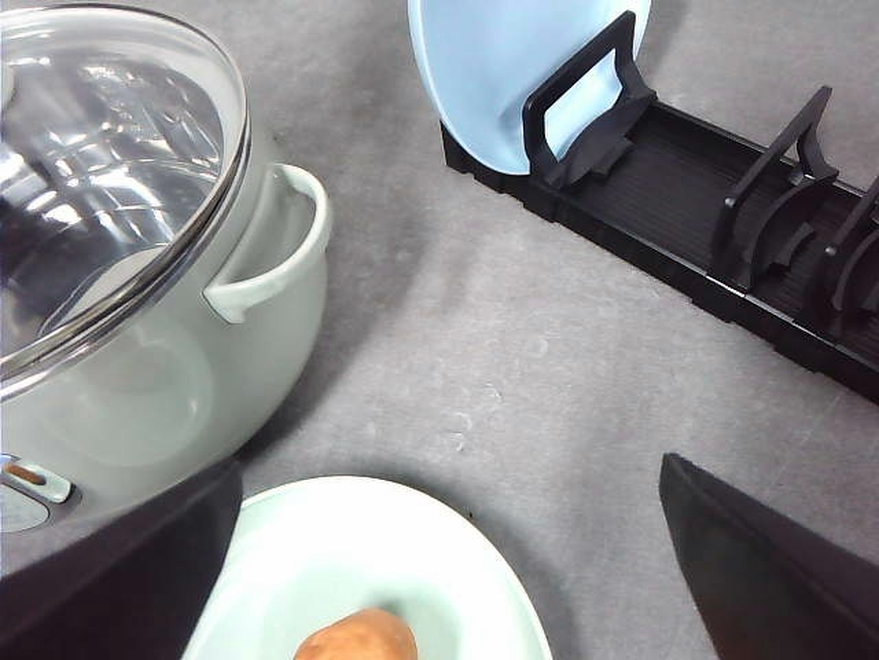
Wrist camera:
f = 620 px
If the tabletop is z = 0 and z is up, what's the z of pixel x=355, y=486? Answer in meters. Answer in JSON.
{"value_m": 0.025}
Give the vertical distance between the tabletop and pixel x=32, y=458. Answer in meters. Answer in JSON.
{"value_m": 0.098}
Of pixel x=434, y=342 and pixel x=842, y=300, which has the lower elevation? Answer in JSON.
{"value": "pixel x=434, y=342"}
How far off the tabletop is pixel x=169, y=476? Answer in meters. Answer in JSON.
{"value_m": 0.044}
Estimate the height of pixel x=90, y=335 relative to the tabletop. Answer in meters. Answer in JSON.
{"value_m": 0.135}
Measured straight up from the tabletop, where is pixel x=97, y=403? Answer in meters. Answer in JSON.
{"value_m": 0.109}
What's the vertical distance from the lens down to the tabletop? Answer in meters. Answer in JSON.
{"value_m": 0.314}
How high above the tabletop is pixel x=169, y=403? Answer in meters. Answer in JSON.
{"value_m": 0.086}
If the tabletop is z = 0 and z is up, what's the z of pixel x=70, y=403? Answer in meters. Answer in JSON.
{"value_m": 0.116}
